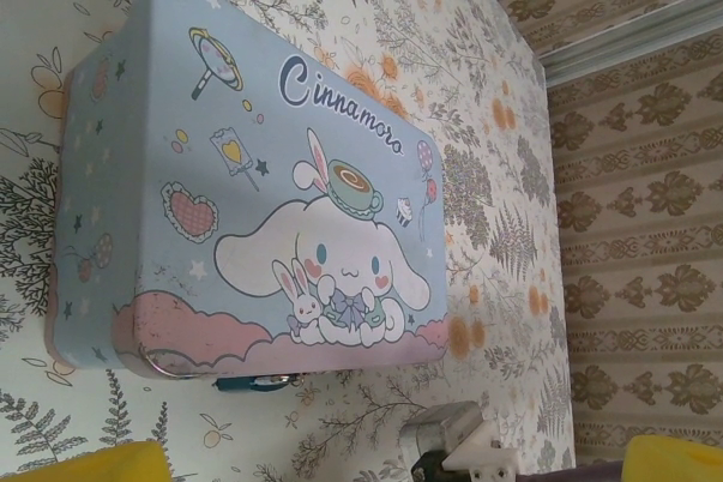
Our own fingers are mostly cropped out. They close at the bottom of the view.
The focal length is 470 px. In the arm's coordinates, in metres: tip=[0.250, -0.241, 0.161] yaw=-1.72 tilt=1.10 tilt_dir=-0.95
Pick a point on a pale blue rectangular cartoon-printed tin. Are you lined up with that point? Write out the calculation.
Pale blue rectangular cartoon-printed tin: pixel (248, 218)
Spot straight below the gripper: (81, 429)
Error right in the image ~ 0.013 m
Error up in the image ~ 0.072 m
Image right, in the arm's axes = (cos(yaw), sin(yaw)) = (cos(-1.72), sin(-1.72)) = (-0.149, -0.989)
Image up, in the arm's axes = (-sin(yaw), cos(yaw)) = (0.989, -0.149)
Move = error right * image right + error up * image up = 0.013 * (-0.149, -0.989) + 0.072 * (0.989, -0.149) = (0.069, -0.024) m
Goal = tip + move = (0.250, -0.241) + (0.069, -0.024) = (0.319, -0.265) m
Length of the move = sqrt(0.069**2 + (-0.024)**2) = 0.073 m
Lined up (within 0.02 m)? 0.073 >= 0.02, so no
